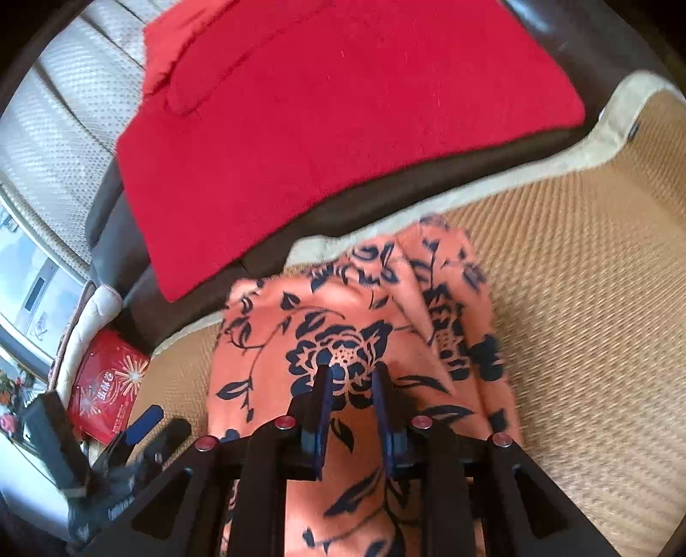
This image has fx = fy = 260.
Please tell me the depth of the surface at 233,449 as seen from the camera. [mm]
Roughly 70 mm
For the surface at 491,277 and the surface at 321,239, whose distance to the camera is larger?
The surface at 321,239
Check the photo: how much farther is the surface at 355,159 than the surface at 383,405, in mm?
Roughly 241 mm
Where along the depth axis is the surface at 462,154, counting from the camera, in mm?
Roughly 293 mm
I want to know how far the surface at 383,405 is from the surface at 462,154. [mm]
Roughly 344 mm
In this picture, how far from the camera is the surface at 267,443, in mm?
Roughly 69 mm
Find the distance between the surface at 267,443 and the surface at 233,449. [mm]
Roughly 14 mm
